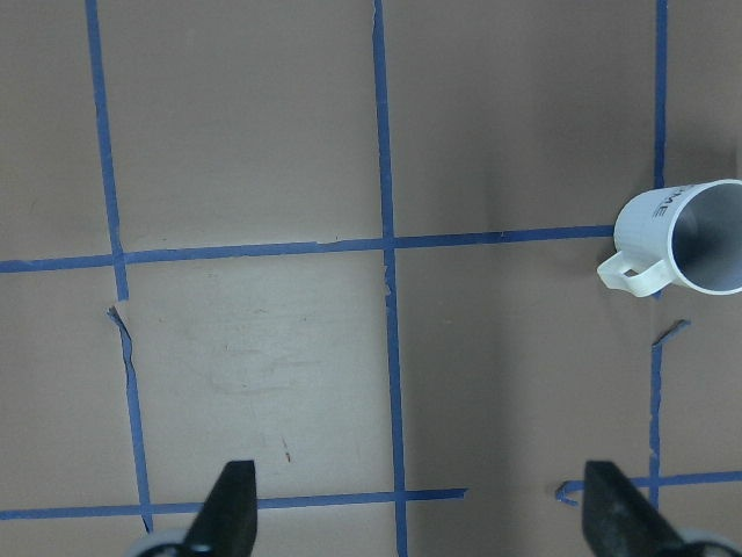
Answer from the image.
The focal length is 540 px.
From the fingertips, the distance to the white ceramic mug near (693, 232) comes to forty-two centimetres.
